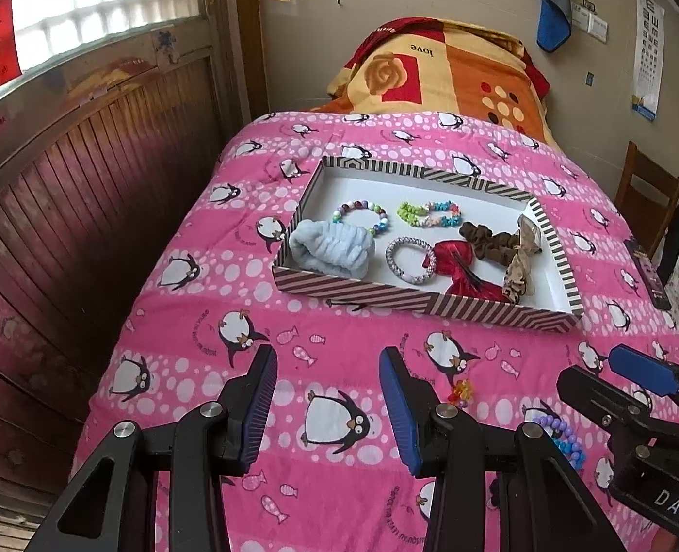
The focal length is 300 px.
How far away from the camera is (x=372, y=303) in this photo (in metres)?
0.278

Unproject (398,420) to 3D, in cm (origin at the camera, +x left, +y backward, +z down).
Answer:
(-1.9, -8.6, 4.6)

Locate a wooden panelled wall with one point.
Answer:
[64, 208]

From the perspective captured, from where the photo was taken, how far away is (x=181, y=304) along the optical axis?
0.906 feet

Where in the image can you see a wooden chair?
(646,195)

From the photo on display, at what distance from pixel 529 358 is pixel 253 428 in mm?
278

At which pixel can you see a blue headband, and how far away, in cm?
(330, 248), 28.6 cm

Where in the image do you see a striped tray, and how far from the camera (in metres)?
(360,296), 0.273 metres

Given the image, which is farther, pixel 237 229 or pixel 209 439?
pixel 237 229

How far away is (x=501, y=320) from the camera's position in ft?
0.861

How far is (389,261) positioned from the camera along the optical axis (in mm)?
315

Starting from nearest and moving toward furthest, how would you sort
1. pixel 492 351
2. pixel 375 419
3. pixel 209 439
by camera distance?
pixel 209 439 < pixel 375 419 < pixel 492 351

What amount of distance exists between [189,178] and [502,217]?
0.600 m

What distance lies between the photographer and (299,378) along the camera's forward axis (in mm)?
234

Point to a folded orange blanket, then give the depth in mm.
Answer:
[451, 73], 550 mm

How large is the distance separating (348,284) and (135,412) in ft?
0.741

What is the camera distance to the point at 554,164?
0.489 meters

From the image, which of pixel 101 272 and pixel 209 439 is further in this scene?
pixel 101 272

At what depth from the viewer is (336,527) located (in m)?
0.156

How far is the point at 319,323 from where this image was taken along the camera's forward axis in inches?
10.75

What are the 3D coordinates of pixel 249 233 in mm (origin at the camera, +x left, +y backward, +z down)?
(106, -341, -51)

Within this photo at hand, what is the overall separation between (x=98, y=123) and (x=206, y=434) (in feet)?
1.459
